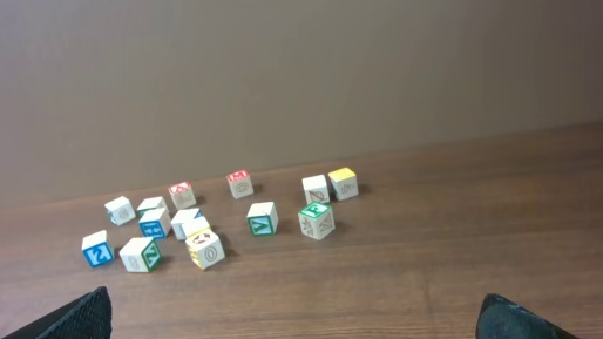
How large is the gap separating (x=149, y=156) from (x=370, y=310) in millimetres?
481

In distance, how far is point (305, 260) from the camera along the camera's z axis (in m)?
0.408

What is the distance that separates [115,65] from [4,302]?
1.173 feet

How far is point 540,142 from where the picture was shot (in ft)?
1.800

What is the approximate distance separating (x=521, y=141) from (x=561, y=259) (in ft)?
0.890

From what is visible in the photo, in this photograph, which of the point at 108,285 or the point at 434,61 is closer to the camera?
the point at 108,285

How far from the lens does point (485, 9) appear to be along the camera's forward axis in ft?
1.704

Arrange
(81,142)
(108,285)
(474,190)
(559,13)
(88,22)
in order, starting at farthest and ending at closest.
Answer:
(81,142) > (88,22) > (559,13) > (474,190) > (108,285)

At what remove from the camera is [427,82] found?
22.39 inches

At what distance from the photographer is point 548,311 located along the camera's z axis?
0.970ft

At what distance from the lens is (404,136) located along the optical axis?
610mm

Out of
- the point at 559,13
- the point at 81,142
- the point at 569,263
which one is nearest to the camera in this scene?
the point at 569,263

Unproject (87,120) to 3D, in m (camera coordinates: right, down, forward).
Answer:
(-0.360, -0.083, 0.631)

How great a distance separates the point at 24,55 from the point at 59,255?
322mm

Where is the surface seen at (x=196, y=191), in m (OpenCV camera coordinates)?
(-0.173, 0.037, 0.623)

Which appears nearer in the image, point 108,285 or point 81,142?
point 108,285

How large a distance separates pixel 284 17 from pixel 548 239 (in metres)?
0.423

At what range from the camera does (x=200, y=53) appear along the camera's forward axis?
570 mm

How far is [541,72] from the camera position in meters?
0.551

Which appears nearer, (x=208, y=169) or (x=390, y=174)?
(x=390, y=174)

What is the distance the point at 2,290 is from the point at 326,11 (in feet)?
1.833

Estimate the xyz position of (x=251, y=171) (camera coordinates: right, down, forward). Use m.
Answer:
(-0.085, 0.004, 0.651)

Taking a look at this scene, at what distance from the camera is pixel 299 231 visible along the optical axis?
46.0cm
